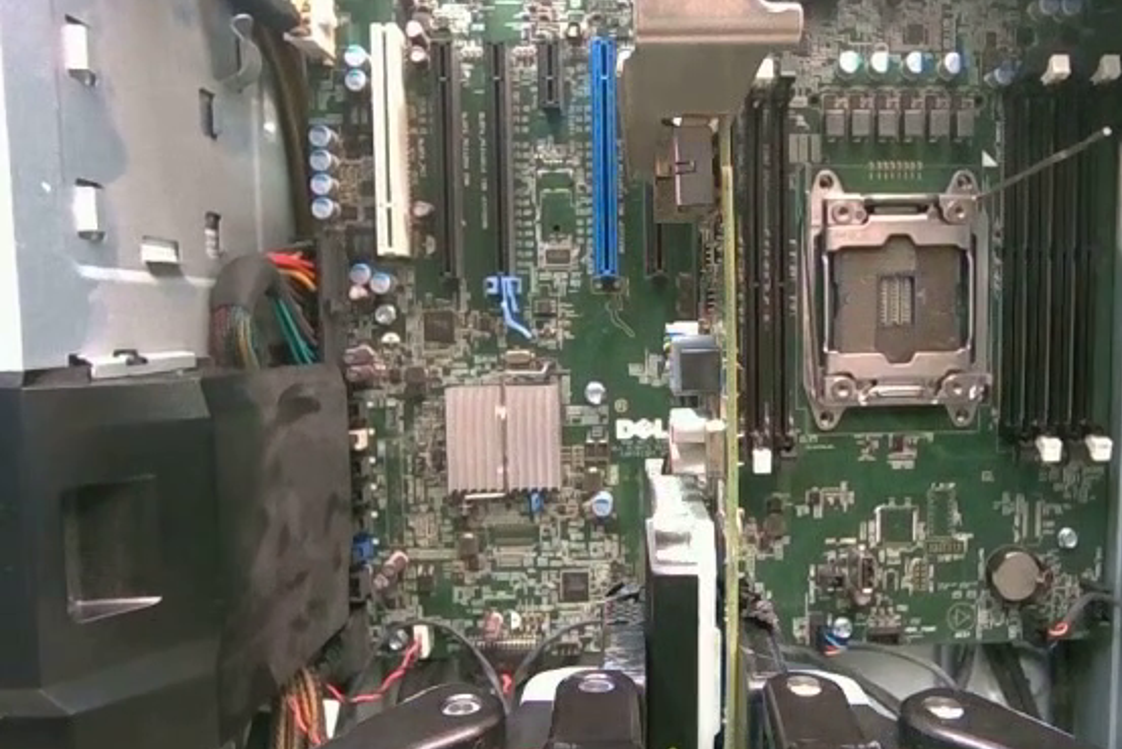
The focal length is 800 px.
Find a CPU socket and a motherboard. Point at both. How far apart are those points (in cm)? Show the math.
CPU socket: pixel (895, 262), depth ≈ 31.8 cm
Motherboard: pixel (530, 299), depth ≈ 31.7 cm
Difference across the image ≈ 14.6 cm
Depth difference = 31.8 - 31.7 = 0.1 cm
Straight-line distance = √(difference across the image² + depth difference²) = √(14.6² + 0.1²) = 14.6 cm
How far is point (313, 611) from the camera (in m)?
0.265
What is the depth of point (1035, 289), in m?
0.321
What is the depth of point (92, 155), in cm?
19.6
